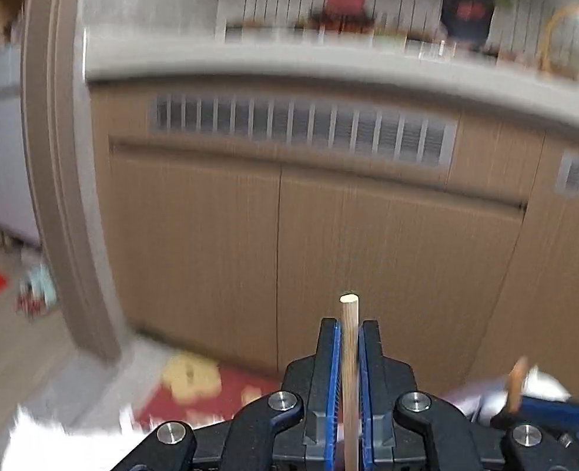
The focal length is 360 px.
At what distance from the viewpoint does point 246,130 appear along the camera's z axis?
64.2 cm

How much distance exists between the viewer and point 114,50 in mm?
641

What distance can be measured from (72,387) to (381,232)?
38.15 inches

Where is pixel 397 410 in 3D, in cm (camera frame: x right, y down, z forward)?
(2.5, 4.3, 7.8)

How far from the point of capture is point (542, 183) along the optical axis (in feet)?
1.629

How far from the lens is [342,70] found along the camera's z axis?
51.9 centimetres

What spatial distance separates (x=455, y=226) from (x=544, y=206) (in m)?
0.167

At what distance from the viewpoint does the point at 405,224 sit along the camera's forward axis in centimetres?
61.2

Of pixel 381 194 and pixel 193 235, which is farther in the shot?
pixel 193 235

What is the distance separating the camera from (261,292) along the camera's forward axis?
0.786 m

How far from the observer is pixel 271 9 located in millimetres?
1059

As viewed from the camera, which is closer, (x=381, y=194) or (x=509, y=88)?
(x=509, y=88)

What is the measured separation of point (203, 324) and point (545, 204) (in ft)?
2.689

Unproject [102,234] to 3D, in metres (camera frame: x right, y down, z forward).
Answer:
(-0.509, -0.003, 0.888)

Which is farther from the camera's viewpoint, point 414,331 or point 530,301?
point 414,331

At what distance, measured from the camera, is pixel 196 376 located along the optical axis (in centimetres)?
96.6

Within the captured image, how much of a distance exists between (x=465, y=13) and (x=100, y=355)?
1.503 meters

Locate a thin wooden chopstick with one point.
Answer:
(351, 431)
